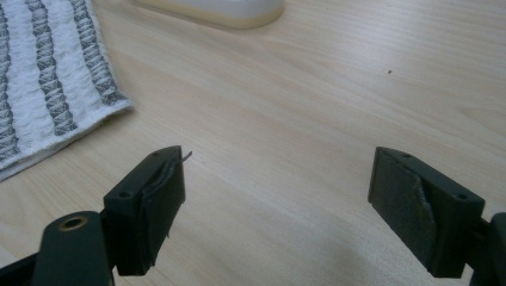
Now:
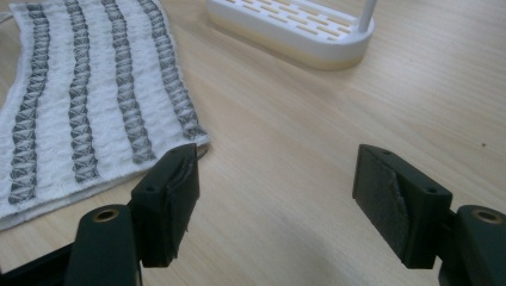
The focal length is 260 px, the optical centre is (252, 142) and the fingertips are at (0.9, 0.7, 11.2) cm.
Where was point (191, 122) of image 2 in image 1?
[110, 89]
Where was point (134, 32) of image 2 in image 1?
[55, 18]
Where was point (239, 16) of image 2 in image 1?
out of view
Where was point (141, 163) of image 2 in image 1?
[63, 134]
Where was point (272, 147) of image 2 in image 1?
[194, 102]
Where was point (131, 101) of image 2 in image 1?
[54, 82]
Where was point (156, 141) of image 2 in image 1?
[77, 111]
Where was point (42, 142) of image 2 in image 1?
out of view
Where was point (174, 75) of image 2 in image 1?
[96, 51]
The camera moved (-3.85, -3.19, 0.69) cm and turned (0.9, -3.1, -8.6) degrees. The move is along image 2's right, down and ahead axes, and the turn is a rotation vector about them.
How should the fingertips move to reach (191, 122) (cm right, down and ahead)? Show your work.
Match in image 1: (110, 89)
Lens distortion: small
With the camera's turn undone = (110, 89) rotated by (-0.9, 3.1, 8.6) degrees = (137, 76)
Parallax in x = 137 - 191 = -54 px
Pixels from centre = 137 - 252 = -115 px
Depth = (focal length * move right - pixels from centre * move ahead) / parallax = (260 * (-3.85) - (-115) * 0.69) / (-54) = (-1001 - (-79.35)) / (-54) = -921.65 / (-54) = 17.1 cm
Right of the camera = (x - centre x) * depth / focal length = (191 - 252) * 17.1 / 260 = -4.0 cm
Down from the camera = (y - centre y) * depth / focal length = (122 - 142) * 17.1 / 260 = -1.3 cm
Offset = (right, down, depth) - fingertips = (-4.0, -1.3, 17.1) - (0.9, 0.7, 11.2) = (-4.9, -2.0, 5.9) cm
Between the fingers? no
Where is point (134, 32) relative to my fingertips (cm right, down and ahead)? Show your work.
Match in image 1: (55, 18)
Lens distortion: small
With the camera's turn undone = (55, 18) rotated by (-0.9, 3.1, 8.6) degrees = (97, 2)
Parallax in x = 97 - 134 = -37 px
Pixels from centre = 97 - 252 = -155 px
Depth = (focal length * move right - pixels from centre * move ahead) / parallax = (260 * (-3.85) - (-155) * 0.69) / (-37) = (-1001 - (-106.95)) / (-37) = -894.05 / (-37) = 24.2 cm
Right of the camera: about -11.1 cm
Down from the camera: about -10.3 cm
Offset = (right, down, depth) - fingertips = (-11.1, -10.3, 24.2) - (0.9, 0.7, 11.2) = (-12.0, -11.0, 13.0) cm
Between the fingers? no
